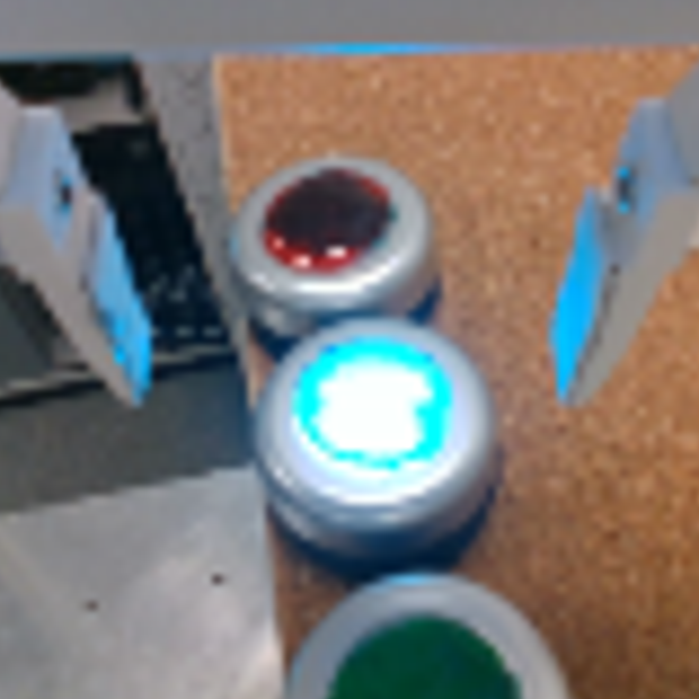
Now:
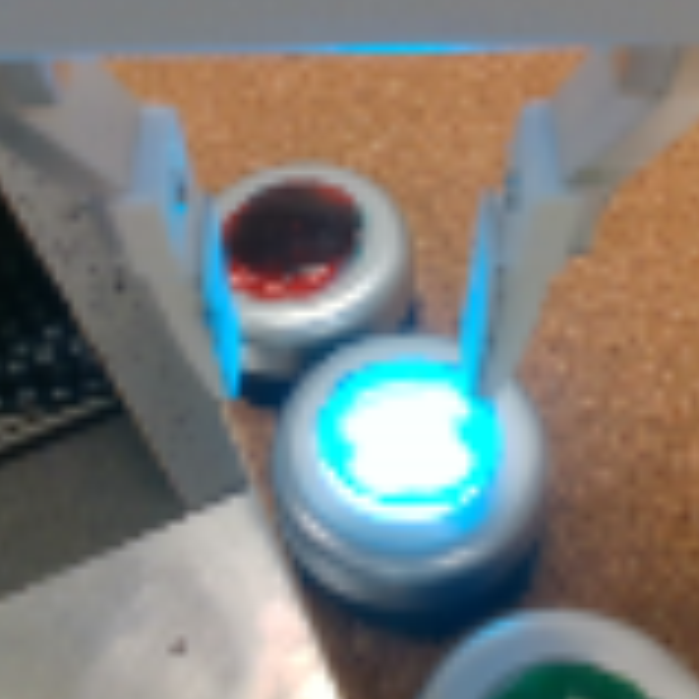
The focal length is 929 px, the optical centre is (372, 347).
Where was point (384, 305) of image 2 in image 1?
[395, 292]
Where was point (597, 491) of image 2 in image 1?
[544, 495]
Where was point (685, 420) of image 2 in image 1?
[644, 452]
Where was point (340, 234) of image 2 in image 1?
[369, 223]
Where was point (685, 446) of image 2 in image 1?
[636, 475]
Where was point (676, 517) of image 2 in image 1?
[608, 534]
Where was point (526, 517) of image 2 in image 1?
[455, 497]
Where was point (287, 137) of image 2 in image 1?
[368, 131]
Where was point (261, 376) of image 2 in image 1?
[279, 334]
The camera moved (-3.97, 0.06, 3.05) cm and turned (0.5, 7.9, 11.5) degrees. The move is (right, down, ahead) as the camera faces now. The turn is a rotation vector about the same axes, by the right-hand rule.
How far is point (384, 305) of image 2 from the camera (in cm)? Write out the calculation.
Match in image 1: (395, 292)
Lens distortion: small
Without the rotation = (395, 292) rotated by (-0.5, -7.9, -11.5) degrees = (257, 309)
Shift in x = 257 - 384 = -127 px
Pixels from centre = 257 - 372 = -115 px
Depth = (focal length × move right - pixels from centre × move ahead) / shift = (929 × (-3.97) - (-115) × 3.05) / (-127) = (-3688.13 - (-350.75)) / (-127) = -3337.38 / (-127) = 26.3 cm
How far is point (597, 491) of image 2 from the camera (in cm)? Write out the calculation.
Match in image 1: (544, 495)
Lens distortion: small
Without the rotation = (544, 495) rotated by (-0.5, -7.9, -11.5) degrees = (441, 477)
Shift in x = 441 - 597 = -156 px
Pixels from centre = 441 - 372 = 69 px
Depth = (focal length × move right - pixels from centre × move ahead) / shift = (929 × (-3.97) - 69 × 3.05) / (-156) = (-3688.13 - 210.45) / (-156) = -3898.58 / (-156) = 25.0 cm
